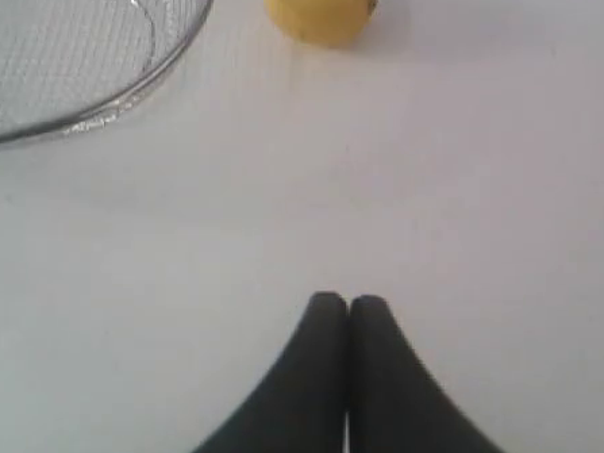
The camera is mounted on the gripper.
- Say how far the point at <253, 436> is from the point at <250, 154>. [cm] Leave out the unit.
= 30.4
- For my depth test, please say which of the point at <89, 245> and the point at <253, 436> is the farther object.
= point at <89, 245>
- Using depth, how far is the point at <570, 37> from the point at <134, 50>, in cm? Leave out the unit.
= 26.5
